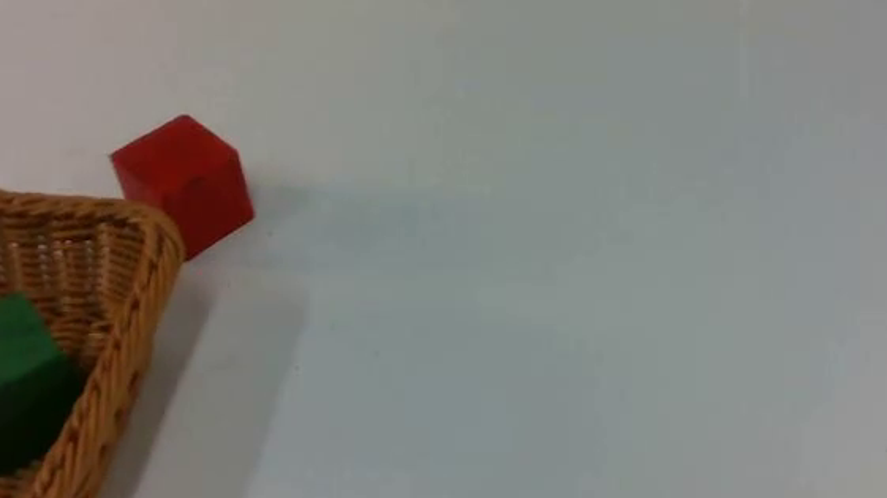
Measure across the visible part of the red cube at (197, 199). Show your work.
Physical span ≈ 6.6 cm
Endpoints: (153, 131), (222, 237)
Span in pixels = sqrt((222 - 153)^2 + (237 - 131)^2) = 126 px
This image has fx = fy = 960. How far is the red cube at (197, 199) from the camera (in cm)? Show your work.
Depth = focal length * physical span / span in pixels = 960 * 6.6 / 126 = 50.3 cm
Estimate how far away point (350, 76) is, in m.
0.64
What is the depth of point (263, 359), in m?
0.48
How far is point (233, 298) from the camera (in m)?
0.51
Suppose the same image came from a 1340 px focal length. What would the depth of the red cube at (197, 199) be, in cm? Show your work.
Depth = focal length * physical span / span in pixels = 1340 * 6.6 / 126 = 70.2 cm
